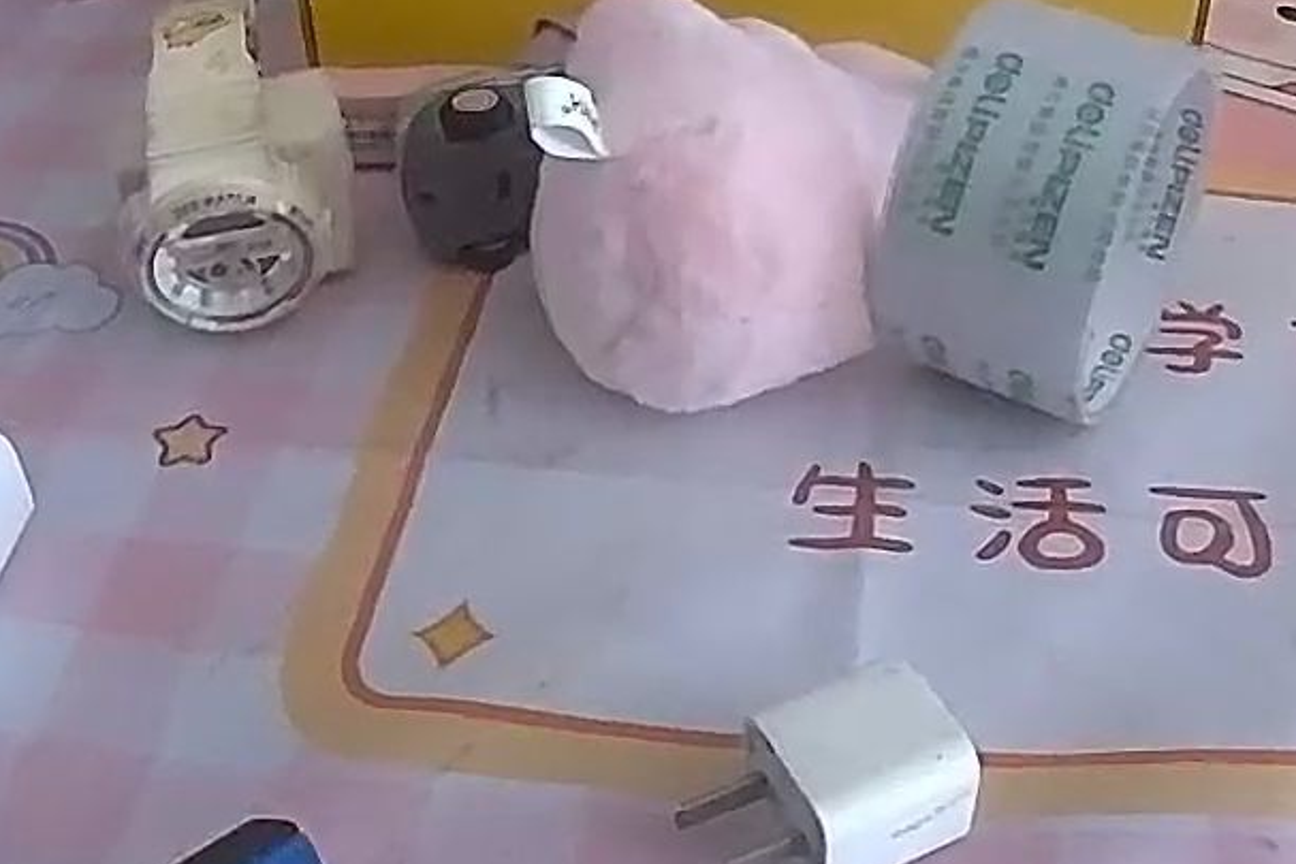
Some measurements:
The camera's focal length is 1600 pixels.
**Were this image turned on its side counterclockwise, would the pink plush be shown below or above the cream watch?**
above

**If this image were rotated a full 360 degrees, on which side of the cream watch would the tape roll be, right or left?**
right

